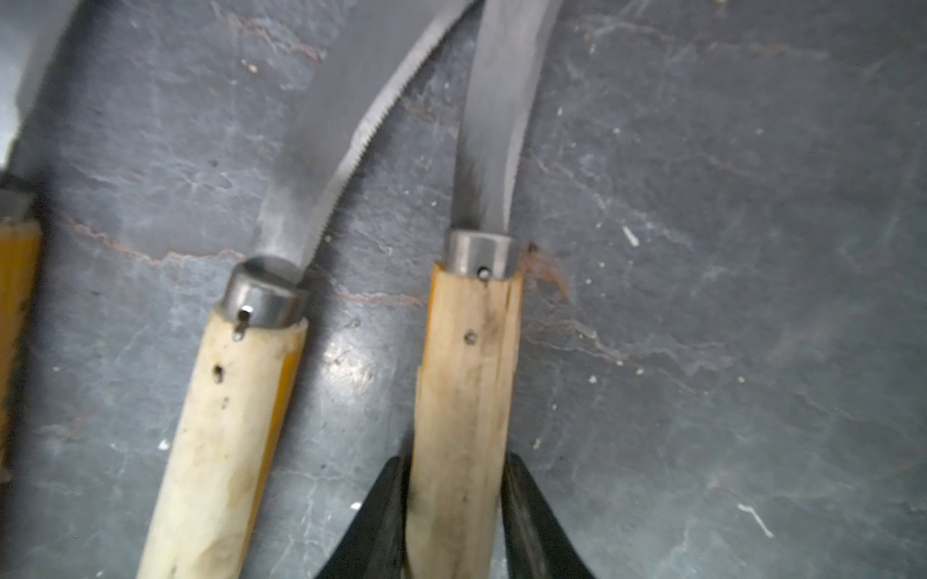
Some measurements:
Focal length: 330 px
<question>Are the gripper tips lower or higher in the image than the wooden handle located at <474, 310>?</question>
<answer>lower</answer>
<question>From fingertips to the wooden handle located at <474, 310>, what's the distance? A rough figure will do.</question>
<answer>0.05 m</answer>
